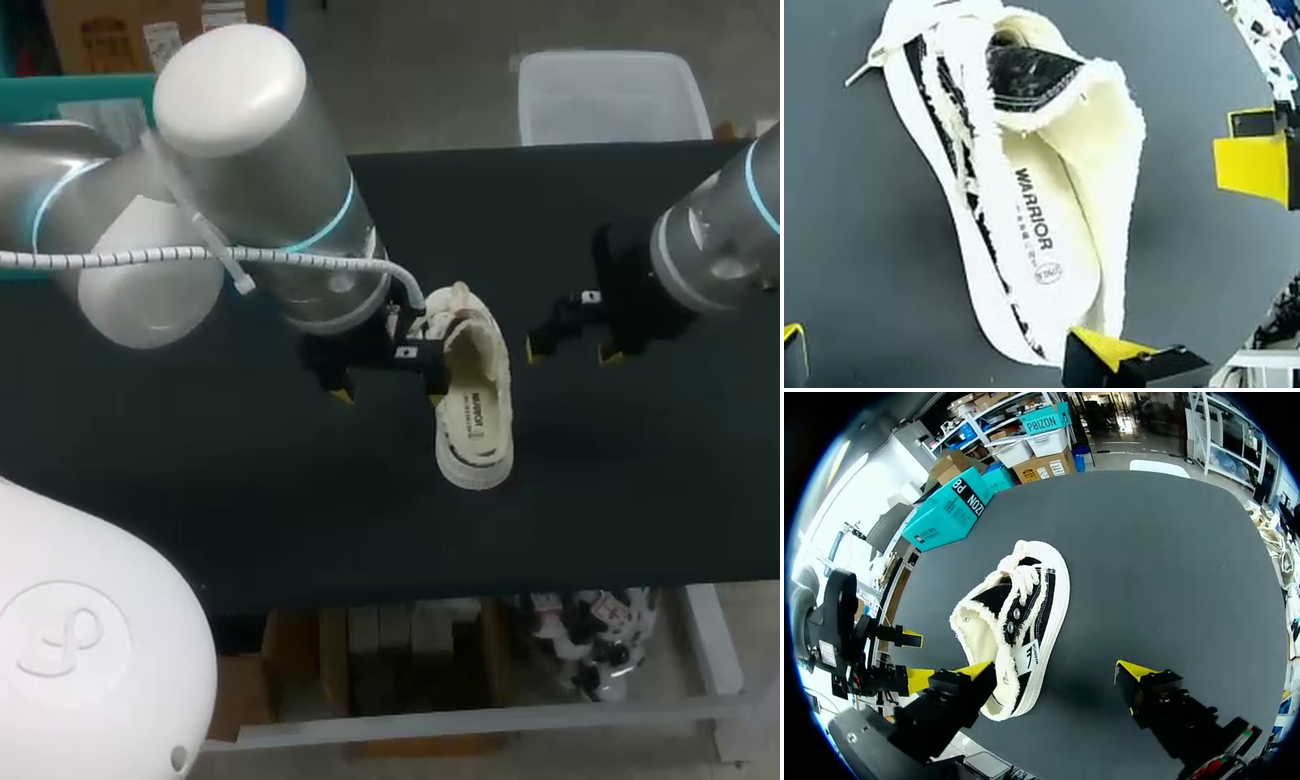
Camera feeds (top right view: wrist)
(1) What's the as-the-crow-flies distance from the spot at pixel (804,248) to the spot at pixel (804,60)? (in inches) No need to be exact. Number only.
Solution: 5
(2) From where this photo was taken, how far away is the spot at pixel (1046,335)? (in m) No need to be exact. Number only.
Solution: 0.17
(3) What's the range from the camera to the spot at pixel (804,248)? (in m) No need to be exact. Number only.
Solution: 0.17
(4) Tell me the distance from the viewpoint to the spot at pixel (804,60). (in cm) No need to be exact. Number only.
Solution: 20
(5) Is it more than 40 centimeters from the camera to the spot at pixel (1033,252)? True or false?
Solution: false
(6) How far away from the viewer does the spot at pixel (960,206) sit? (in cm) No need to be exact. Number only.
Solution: 21
